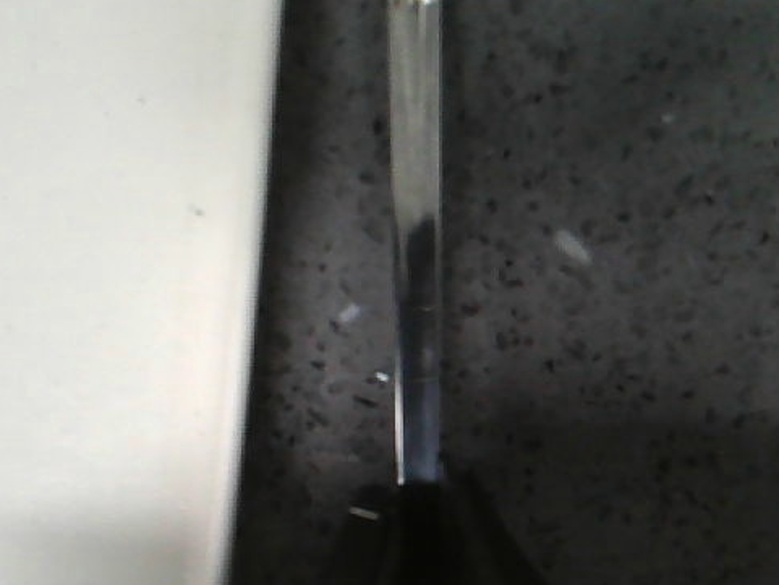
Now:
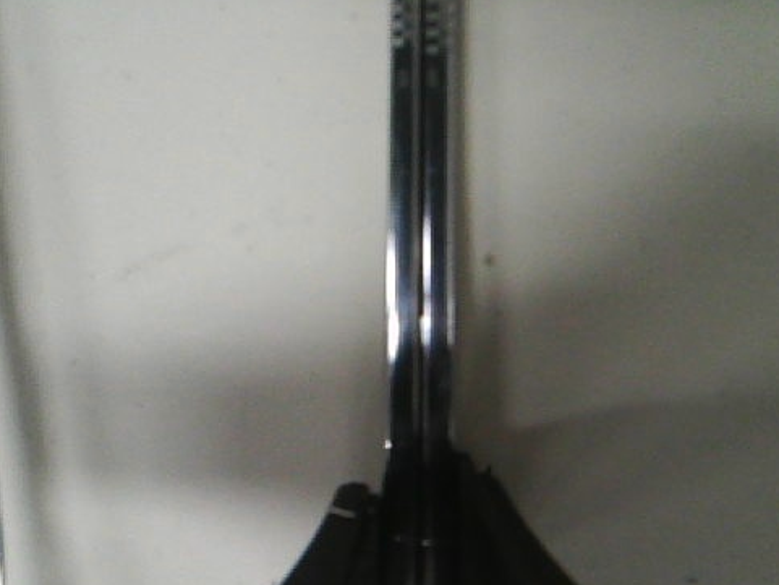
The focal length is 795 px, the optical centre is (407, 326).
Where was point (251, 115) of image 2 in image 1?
out of view
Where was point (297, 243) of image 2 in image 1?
out of view
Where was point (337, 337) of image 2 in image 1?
out of view
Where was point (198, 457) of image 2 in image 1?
out of view
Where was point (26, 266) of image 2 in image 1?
out of view
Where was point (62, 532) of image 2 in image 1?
out of view
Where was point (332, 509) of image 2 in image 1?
on the gripper
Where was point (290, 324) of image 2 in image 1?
out of view
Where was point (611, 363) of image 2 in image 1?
out of view
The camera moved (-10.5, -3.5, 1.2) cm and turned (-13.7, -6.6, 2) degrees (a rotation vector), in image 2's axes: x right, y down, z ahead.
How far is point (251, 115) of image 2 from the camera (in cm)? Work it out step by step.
Same point in image 1: out of view, so can't triangulate
Depth by eye ≈ 11.3 cm
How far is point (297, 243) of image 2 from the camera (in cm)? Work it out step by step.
Same point in image 1: out of view, so can't triangulate
Depth by eye ≈ 11.8 cm
